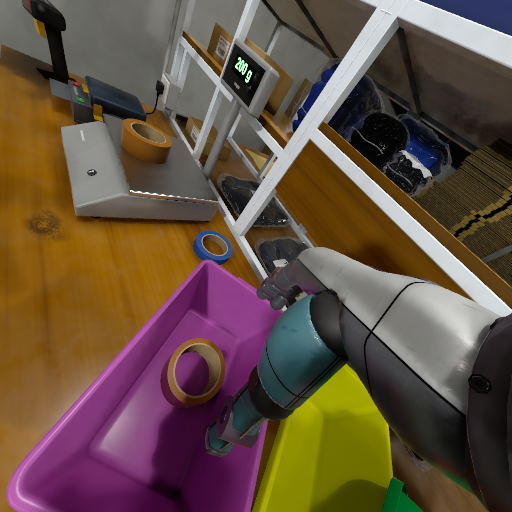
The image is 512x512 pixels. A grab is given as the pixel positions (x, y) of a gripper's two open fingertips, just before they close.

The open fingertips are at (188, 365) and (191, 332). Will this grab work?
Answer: Yes

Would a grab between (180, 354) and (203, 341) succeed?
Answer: No

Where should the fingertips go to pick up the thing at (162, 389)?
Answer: [[150, 385], [183, 377]]

